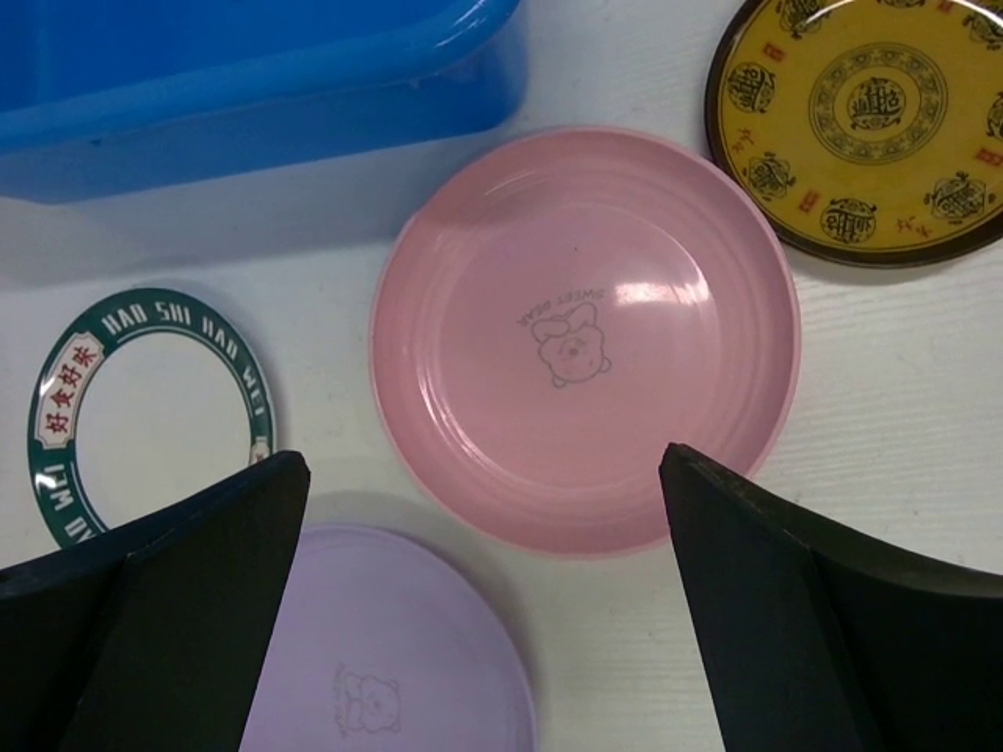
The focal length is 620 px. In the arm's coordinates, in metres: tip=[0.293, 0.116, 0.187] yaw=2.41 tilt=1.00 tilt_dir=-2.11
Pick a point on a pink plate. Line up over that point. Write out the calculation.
Pink plate: at (586, 309)
Where the gripper would land: (589, 448)
Offset right in the image ≈ 0.001 m
Offset up in the image ≈ 0.068 m
Image right, in the arm's axes = (cos(yaw), sin(yaw)) = (cos(2.41), sin(2.41)) = (-0.744, 0.668)
Image up, in the arm's axes = (-sin(yaw), cos(yaw)) = (-0.668, -0.744)
Move = offset right × image right + offset up × image up = 0.001 × (-0.744, 0.668) + 0.068 × (-0.668, -0.744) = (-0.046, -0.050) m
Goal = tip + move = (0.293, 0.116) + (-0.046, -0.050) = (0.247, 0.066) m
Distance to move = √((-0.046)² + (-0.050)²) = 0.068 m
Already lined up (within 0.02 m)? 0.068 ≥ 0.02, so no
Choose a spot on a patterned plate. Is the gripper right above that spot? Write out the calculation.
Patterned plate: at (854, 110)
Where the gripper would land: (589, 448)
Offset right in the image ≈ 0.124 m
Offset up in the image ≈ 0.149 m
Image right, in the arm's axes = (cos(yaw), sin(yaw)) = (cos(2.41), sin(2.41)) = (-0.744, 0.668)
Image up, in the arm's axes = (-sin(yaw), cos(yaw)) = (-0.668, -0.744)
Move = offset right × image right + offset up × image up = 0.124 × (-0.744, 0.668) + 0.149 × (-0.668, -0.744) = (-0.192, -0.028) m
Goal = tip + move = (0.293, 0.116) + (-0.192, -0.028) = (0.101, 0.088) m
Distance to move = √((-0.192)² + (-0.028)²) = 0.194 m
Lined up (within 0.02 m)? 0.194 ≥ 0.02, so no
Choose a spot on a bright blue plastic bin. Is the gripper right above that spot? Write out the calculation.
Bright blue plastic bin: at (127, 94)
Where the gripper would land: (589, 448)
Offset right in the image ≈ -0.154 m
Offset up in the image ≈ 0.139 m
Image right, in the arm's axes = (cos(yaw), sin(yaw)) = (cos(2.41), sin(2.41)) = (-0.744, 0.668)
Image up, in the arm's axes = (-sin(yaw), cos(yaw)) = (-0.668, -0.744)
Move = offset right × image right + offset up × image up = -0.154 × (-0.744, 0.668) + 0.139 × (-0.668, -0.744) = (0.022, -0.206) m
Goal = tip + move = (0.293, 0.116) + (0.022, -0.206) = (0.315, -0.090) m
Distance to move = √(0.022² + (-0.206)²) = 0.207 m
Lined up (within 0.02 m)? 0.207 ≥ 0.02, so no
